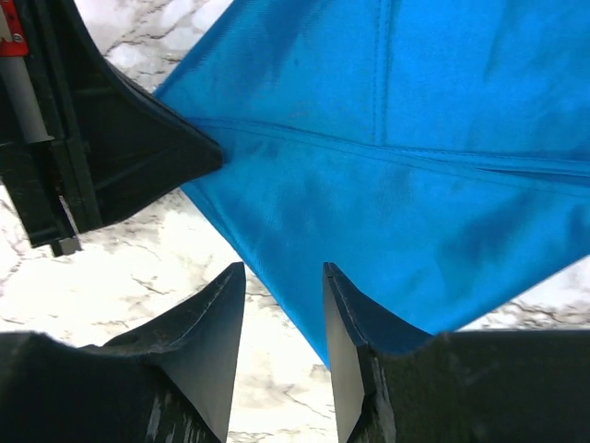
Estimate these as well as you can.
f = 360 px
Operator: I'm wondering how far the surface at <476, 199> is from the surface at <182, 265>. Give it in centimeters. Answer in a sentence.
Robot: The actual distance between the surface at <182, 265> and the surface at <476, 199> is close to 19.3 cm.
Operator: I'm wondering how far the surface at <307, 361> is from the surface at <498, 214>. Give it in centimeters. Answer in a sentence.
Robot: The actual distance between the surface at <498, 214> and the surface at <307, 361> is close to 15.7 cm.
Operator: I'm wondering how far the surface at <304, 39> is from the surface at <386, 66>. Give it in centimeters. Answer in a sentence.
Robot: The actual distance between the surface at <386, 66> and the surface at <304, 39> is close to 4.8 cm.
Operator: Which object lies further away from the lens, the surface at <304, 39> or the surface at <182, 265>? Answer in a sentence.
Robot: Of the surface at <304, 39> and the surface at <182, 265>, the camera is farther from the surface at <182, 265>.
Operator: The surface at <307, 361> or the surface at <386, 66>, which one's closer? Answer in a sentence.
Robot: Of the two, the surface at <386, 66> and the surface at <307, 361>, the one nearest the camera is the surface at <386, 66>.
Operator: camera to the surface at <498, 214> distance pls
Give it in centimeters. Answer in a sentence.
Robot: The surface at <498, 214> appears at a camera distance of 21.1 cm.
